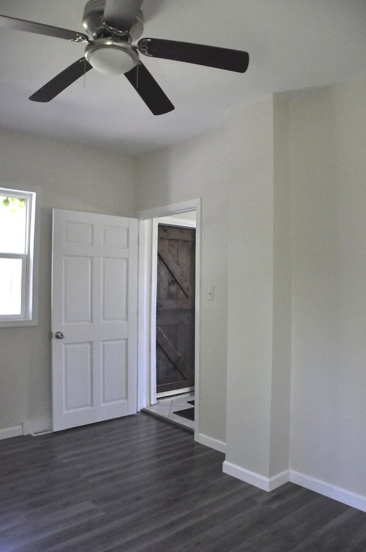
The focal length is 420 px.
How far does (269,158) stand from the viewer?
297cm

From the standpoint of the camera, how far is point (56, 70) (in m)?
2.71

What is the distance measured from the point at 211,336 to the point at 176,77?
2077mm

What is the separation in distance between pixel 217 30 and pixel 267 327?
6.11ft

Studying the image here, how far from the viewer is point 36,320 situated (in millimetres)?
3916

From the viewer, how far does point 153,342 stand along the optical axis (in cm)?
480

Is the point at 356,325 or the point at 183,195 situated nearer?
the point at 356,325

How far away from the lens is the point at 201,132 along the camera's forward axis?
3811 millimetres

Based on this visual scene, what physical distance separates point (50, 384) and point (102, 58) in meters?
3.11

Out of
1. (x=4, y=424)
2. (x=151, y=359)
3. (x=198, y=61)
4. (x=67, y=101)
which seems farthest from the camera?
(x=151, y=359)

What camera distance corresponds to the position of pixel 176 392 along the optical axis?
5262mm

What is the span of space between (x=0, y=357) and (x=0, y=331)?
0.23 meters

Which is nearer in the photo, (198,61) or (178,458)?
(198,61)

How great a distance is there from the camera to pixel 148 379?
15.5 feet

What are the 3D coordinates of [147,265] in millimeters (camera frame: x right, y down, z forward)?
(-410, -115, 4766)

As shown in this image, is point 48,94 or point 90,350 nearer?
point 48,94

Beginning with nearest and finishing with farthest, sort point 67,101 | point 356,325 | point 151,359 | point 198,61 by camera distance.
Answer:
point 198,61
point 356,325
point 67,101
point 151,359

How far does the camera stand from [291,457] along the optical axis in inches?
119

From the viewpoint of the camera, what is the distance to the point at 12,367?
3.79 meters

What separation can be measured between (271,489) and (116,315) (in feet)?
7.34

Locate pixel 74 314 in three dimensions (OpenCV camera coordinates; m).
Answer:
(-1.06, 0.37, 4.06)

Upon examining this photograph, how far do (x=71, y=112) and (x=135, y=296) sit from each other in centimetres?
195

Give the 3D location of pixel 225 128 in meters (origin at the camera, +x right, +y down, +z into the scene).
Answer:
(0.37, -1.30, 3.66)
